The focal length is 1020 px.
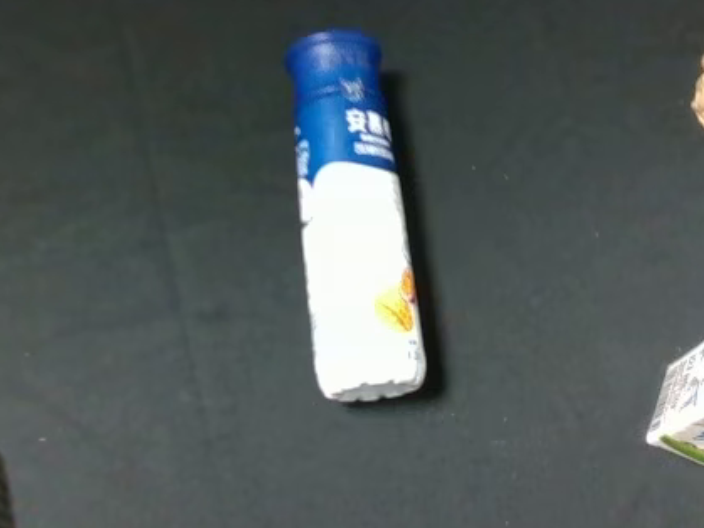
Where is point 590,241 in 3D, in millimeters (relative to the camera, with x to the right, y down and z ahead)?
(122, -12, 518)

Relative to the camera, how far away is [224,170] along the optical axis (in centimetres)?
53.2

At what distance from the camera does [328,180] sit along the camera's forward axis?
1.572ft

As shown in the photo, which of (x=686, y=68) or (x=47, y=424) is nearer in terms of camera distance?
(x=47, y=424)

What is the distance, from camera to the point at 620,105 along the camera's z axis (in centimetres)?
53.9

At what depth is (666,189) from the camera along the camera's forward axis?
0.526 meters

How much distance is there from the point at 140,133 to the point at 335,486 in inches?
8.20

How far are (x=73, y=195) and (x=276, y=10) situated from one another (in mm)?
147

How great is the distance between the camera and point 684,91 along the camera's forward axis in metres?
0.541

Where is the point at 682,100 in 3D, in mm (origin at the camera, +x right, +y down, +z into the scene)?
(176, -87, 540)

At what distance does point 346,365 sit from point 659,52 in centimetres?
25.0

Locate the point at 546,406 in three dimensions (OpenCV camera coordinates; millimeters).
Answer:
(95, 69, 495)

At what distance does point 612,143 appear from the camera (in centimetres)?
53.3

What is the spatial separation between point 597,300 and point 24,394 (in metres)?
0.284

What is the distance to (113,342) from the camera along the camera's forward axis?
0.508m

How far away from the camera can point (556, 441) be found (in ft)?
1.607

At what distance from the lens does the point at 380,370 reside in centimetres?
45.4

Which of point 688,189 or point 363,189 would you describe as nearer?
point 363,189

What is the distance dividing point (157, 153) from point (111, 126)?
29mm

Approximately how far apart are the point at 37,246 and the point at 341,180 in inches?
6.39

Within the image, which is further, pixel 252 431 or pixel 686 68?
pixel 686 68
